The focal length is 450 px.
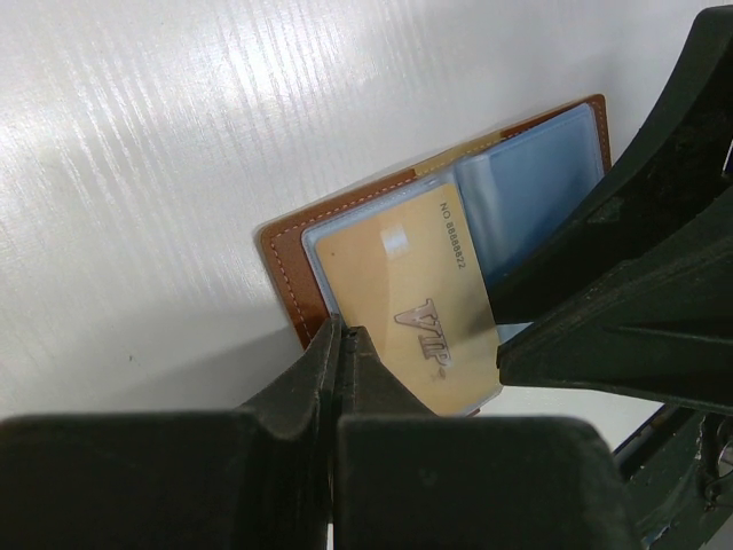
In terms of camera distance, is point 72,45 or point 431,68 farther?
point 431,68

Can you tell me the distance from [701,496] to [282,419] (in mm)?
392

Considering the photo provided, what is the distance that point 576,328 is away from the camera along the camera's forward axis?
0.134m

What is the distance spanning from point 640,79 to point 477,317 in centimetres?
14.8

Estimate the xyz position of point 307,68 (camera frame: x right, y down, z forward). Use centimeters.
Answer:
(-1.9, -6.4, 13.6)

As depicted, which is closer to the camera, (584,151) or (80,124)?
(80,124)

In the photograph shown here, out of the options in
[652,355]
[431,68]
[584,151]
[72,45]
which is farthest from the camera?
[584,151]

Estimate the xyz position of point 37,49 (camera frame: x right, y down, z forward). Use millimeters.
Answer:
(-78, -54, 104)

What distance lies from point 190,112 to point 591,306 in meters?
0.126

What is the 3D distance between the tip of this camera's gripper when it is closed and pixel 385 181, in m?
0.054

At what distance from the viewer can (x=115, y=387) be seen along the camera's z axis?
12.4 cm

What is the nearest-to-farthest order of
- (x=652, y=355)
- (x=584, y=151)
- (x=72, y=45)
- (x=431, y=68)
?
(x=72, y=45) → (x=652, y=355) → (x=431, y=68) → (x=584, y=151)

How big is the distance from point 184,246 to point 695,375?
157 millimetres

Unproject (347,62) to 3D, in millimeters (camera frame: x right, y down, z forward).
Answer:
(-7, -69, 141)

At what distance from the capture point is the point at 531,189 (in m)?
0.175

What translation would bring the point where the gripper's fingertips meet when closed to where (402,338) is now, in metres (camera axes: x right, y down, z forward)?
(0.018, 0.002, 0.010)

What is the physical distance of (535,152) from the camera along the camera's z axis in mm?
173

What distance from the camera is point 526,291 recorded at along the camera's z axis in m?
0.167

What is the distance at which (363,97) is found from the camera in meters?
0.146

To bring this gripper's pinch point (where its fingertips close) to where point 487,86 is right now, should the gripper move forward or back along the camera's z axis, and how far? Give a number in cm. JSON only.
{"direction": "forward", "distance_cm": 2.0}

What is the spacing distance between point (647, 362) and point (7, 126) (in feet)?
0.603

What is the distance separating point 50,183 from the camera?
11.0 centimetres

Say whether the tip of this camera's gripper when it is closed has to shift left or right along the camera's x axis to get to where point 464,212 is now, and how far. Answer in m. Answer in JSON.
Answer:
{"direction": "right", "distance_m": 0.041}

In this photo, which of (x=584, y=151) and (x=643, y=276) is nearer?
(x=643, y=276)

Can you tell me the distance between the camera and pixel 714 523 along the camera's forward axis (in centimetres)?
35.1

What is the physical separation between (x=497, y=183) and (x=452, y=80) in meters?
0.041

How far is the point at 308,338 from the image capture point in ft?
0.487
